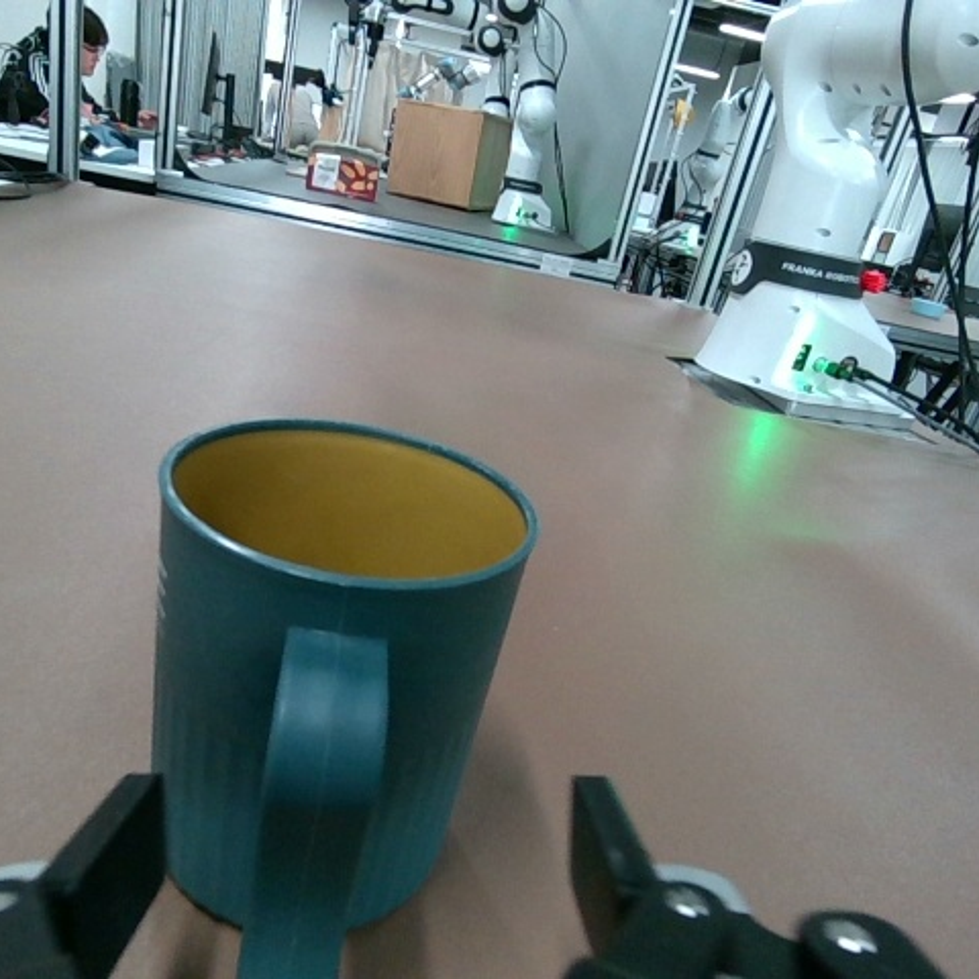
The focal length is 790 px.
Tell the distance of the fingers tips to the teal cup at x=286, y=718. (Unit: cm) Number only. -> 5.2
